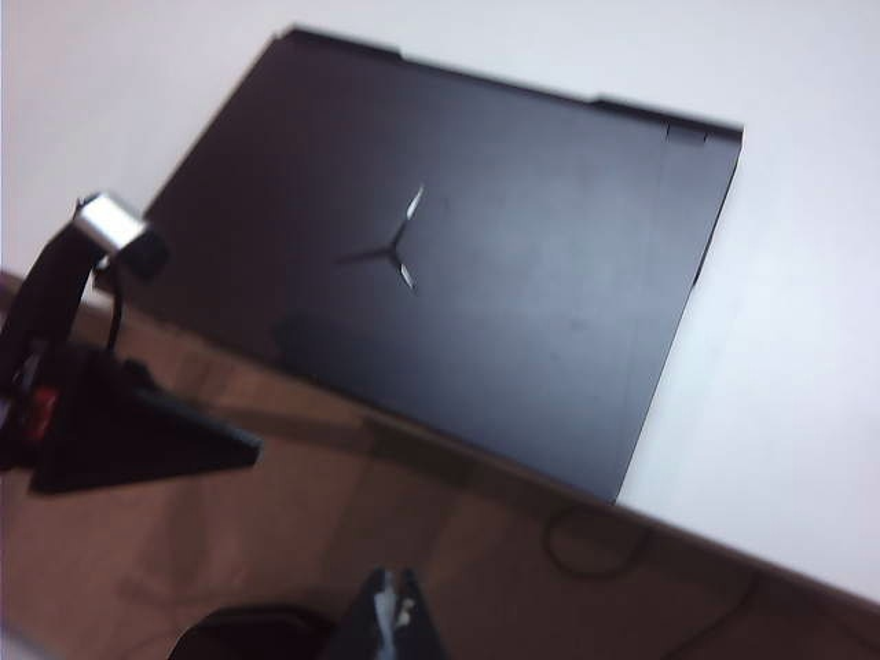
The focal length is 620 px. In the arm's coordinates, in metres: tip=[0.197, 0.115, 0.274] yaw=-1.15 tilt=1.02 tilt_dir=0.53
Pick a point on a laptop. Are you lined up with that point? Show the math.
Laptop: at (469, 253)
Spot straight below the gripper: (554, 638)
Offset right in the image ~ -0.022 m
Offset up in the image ~ 0.209 m
Image right, in the arm's axes = (cos(yaw), sin(yaw)) = (cos(-1.15), sin(-1.15)) = (0.408, -0.913)
Image up, in the arm's axes = (-sin(yaw), cos(yaw)) = (0.913, 0.408)
Move = offset right * image right + offset up * image up = -0.022 * (0.408, -0.913) + 0.209 * (0.913, 0.408) = (0.182, 0.105) m
Goal = tip + move = (0.197, 0.115) + (0.182, 0.105) = (0.379, 0.220) m
Length of the move = sqrt(0.182**2 + 0.105**2) = 0.210 m
Lined up (within 0.02 m)? 0.210 >= 0.02, so no
